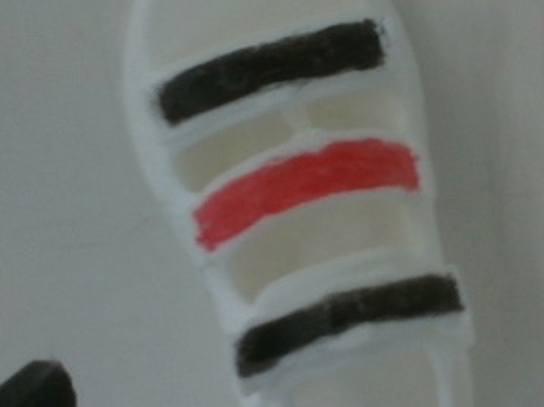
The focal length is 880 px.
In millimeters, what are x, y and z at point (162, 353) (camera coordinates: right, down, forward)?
(-23, 32, 189)

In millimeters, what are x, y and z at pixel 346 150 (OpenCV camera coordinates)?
(12, -8, 141)

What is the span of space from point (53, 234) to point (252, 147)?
56mm

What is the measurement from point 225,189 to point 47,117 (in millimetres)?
52

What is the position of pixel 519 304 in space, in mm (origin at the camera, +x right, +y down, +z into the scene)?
(54, 22, 192)

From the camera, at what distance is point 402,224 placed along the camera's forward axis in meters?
0.14

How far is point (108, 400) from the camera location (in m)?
0.19

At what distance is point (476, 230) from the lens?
0.615 feet

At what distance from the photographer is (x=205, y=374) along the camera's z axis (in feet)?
0.63

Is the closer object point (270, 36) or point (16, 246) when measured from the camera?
point (270, 36)

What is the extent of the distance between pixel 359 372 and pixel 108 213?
66mm

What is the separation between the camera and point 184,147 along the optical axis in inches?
5.85

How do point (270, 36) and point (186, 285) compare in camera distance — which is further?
point (186, 285)

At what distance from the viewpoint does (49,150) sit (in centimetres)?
17.9

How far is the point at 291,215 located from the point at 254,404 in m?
0.03

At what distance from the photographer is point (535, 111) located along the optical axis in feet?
0.60

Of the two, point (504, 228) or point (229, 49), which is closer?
point (229, 49)

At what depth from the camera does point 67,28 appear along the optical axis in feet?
0.57

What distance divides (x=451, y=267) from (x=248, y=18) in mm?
70

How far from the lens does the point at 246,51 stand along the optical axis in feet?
0.48

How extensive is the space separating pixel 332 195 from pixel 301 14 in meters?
0.04
